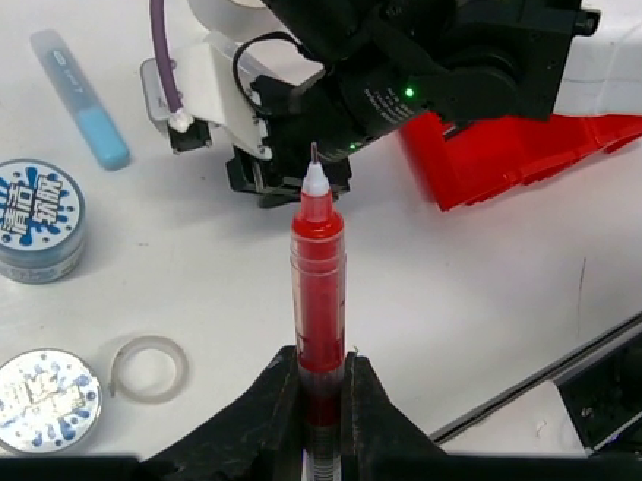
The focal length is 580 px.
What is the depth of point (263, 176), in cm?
37.3
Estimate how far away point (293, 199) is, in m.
0.488
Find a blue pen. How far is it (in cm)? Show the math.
Position in the image: (100, 132)
Edges: (40, 30), (120, 168)
Span in the image = sqrt((120 - 40)^2 + (168 - 30)^2) = 160 px
Physical span: about 12.8 cm
Depth = focal length * physical span / span in the image = 580 * 12.8 / 160 = 46.4 cm
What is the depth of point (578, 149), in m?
0.571
